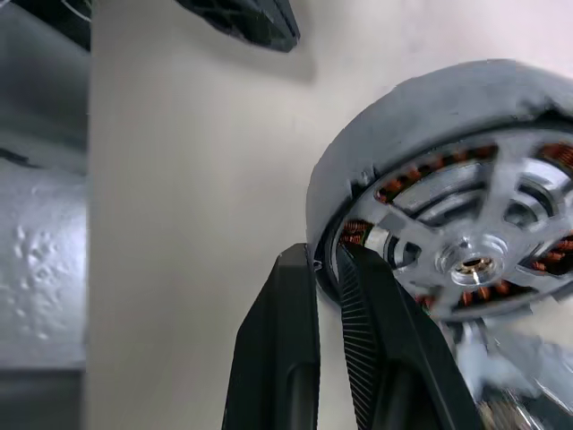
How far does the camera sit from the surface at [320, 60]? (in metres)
0.149 m
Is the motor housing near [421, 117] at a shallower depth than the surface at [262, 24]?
yes
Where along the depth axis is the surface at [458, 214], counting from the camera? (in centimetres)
8.5 cm
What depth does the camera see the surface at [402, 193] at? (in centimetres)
8.3 cm
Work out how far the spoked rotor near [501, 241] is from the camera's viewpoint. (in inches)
3.4 in
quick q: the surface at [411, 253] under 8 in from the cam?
yes
